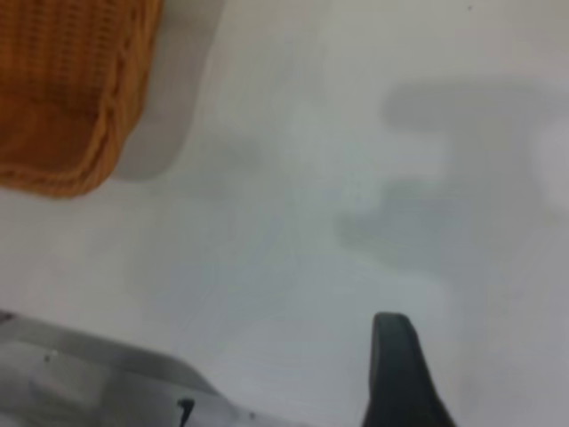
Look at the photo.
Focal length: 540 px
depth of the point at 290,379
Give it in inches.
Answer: 15.0 in
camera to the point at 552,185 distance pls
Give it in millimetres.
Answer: 333 mm
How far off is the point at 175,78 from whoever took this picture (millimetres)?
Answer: 354 mm
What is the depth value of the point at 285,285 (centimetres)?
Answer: 36.9 cm
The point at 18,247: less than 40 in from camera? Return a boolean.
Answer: true
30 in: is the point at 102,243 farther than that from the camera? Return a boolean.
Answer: false
